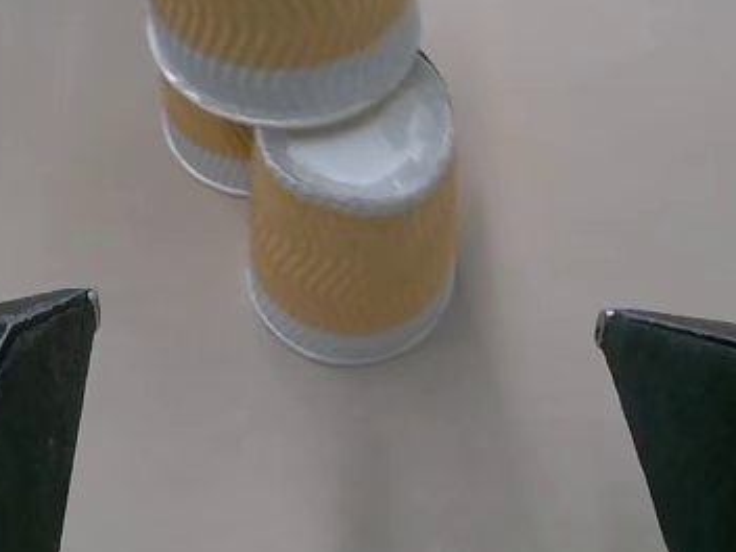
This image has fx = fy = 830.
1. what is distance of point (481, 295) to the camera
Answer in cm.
27.7cm
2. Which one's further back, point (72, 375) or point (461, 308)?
point (461, 308)
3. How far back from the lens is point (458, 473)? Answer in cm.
25.1cm
